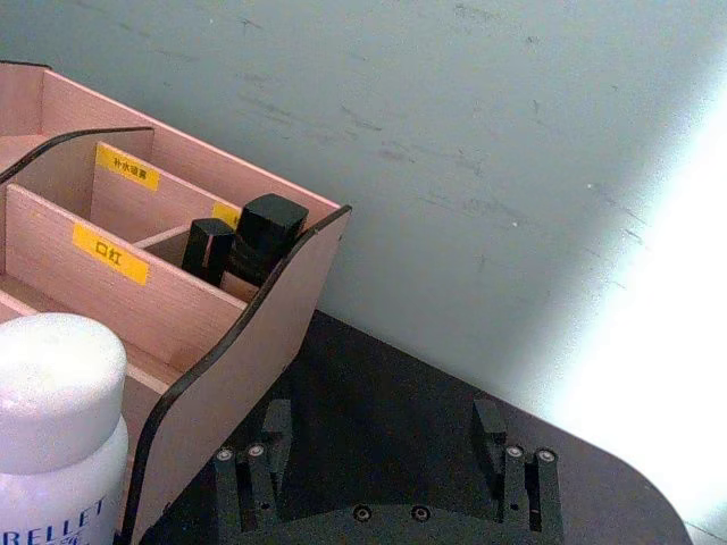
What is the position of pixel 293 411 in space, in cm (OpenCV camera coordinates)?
(-4.7, 9.9, 31.7)

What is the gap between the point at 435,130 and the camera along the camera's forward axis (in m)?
0.369

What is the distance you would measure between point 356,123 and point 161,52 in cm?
19.9

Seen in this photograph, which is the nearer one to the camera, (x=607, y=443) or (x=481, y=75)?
(x=481, y=75)

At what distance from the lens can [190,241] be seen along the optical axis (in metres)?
0.254

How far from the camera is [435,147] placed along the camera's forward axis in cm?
37.3

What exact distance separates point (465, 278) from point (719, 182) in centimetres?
20.1

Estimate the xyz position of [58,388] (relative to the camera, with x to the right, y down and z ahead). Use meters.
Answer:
(-0.072, 0.028, 0.105)

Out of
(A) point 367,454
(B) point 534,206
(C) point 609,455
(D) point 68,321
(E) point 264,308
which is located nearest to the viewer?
(D) point 68,321

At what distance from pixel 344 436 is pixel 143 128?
0.267 metres

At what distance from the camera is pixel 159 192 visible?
0.953ft

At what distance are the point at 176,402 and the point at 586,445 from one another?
371mm

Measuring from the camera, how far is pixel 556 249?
376 millimetres

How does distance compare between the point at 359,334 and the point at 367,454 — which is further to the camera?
the point at 359,334

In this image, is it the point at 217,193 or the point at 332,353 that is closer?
the point at 217,193

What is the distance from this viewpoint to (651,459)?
41.7 cm

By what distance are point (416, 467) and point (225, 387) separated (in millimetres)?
156

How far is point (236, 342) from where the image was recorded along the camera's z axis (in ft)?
0.699

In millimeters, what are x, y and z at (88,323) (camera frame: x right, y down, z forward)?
(-76, 14, 123)

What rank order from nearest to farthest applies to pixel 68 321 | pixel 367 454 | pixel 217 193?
pixel 68 321, pixel 367 454, pixel 217 193

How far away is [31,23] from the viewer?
17.40 inches

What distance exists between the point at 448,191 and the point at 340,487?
9.70 inches

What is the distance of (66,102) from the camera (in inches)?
13.89
